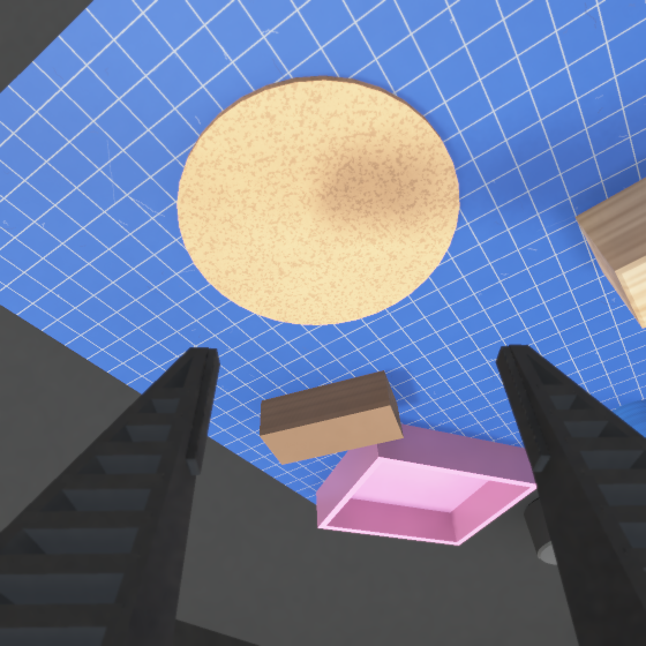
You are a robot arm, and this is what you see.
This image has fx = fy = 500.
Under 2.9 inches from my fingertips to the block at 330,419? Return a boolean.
False
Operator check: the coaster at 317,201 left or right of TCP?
Left.
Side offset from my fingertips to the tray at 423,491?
5.7 centimeters to the right.
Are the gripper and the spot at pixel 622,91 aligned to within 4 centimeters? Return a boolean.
False
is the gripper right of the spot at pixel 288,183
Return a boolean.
True
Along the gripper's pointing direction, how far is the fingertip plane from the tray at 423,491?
7.0 centimeters.
